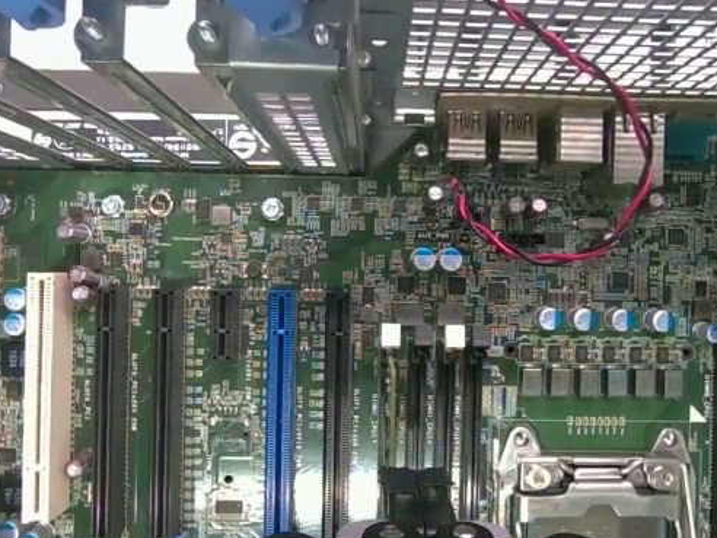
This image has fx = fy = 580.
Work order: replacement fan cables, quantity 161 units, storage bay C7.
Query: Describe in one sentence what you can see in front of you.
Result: I see the inside of a computer, with a motherboard holding expansion slots, memory slots and a processor socket, beside a metal case with a perforated panel and a twisted pair of wires.
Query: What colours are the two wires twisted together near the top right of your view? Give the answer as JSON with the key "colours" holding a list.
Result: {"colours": ["red", "black"]}
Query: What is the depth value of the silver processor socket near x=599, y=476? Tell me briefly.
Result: Maybe 20.3 centimeters.
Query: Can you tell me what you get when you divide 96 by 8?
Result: It's 12.
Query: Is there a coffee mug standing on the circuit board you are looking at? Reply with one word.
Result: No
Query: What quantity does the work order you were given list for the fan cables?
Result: The work order lists a quantity of 161 units.
